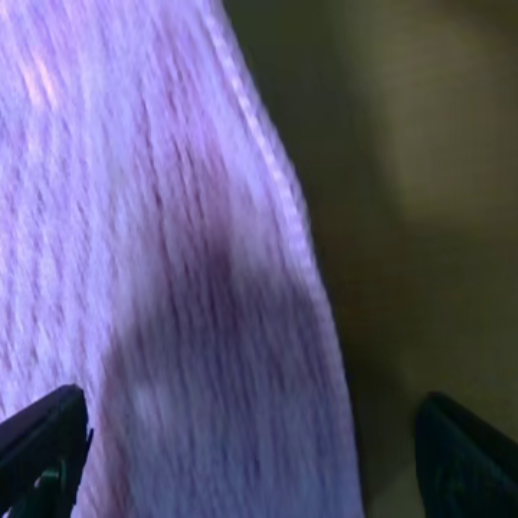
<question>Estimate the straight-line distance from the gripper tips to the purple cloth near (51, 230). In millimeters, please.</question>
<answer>From the fingertips, the distance to the purple cloth near (51, 230) comes to 67 mm.</answer>
